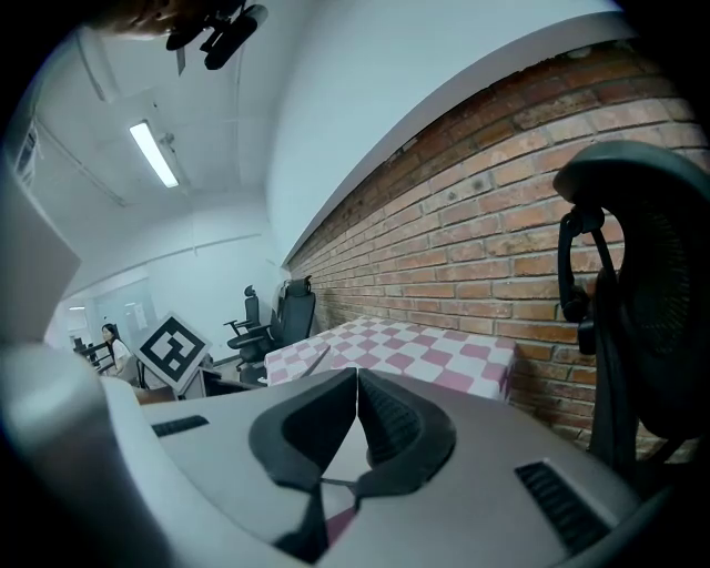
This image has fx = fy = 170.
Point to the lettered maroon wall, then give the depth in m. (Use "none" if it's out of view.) none
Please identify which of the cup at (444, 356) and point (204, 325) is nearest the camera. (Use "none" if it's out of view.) none
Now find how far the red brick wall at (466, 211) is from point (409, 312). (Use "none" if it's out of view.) 0.457 meters
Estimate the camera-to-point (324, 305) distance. 1.705 meters
